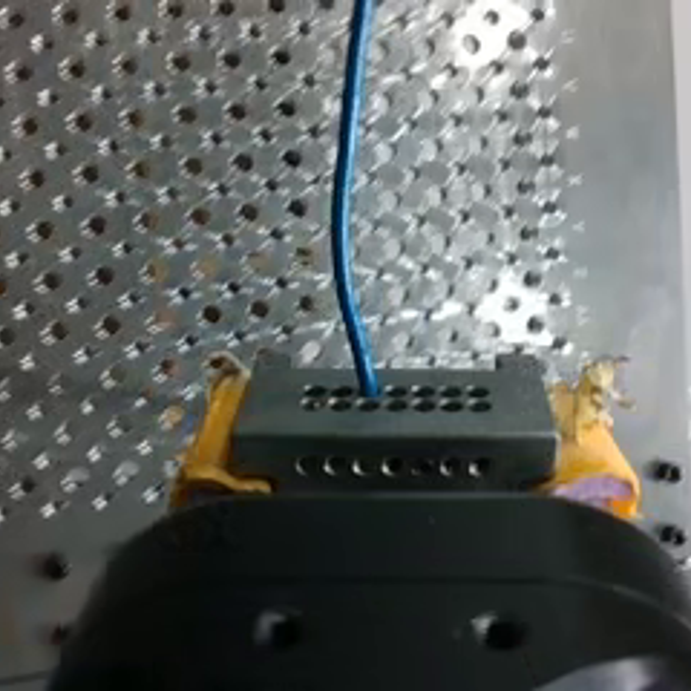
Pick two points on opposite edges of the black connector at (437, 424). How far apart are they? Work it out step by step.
Real span ≈ 4.4 cm
Opposite edges: (234, 424), (554, 424)
Apparent span = 554 − 234 = 320 px
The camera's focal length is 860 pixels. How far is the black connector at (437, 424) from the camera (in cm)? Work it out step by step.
Distance from the camera = focal length × real span / apparent span = 860 × 4.4 / 320 = 11.8 cm
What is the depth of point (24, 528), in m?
0.35
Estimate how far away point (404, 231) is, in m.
0.37
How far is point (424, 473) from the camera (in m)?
0.12
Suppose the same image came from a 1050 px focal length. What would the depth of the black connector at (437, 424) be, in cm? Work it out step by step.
Distance from the camera = focal length × real span / apparent span = 1050 × 4.4 / 320 = 14.4 cm
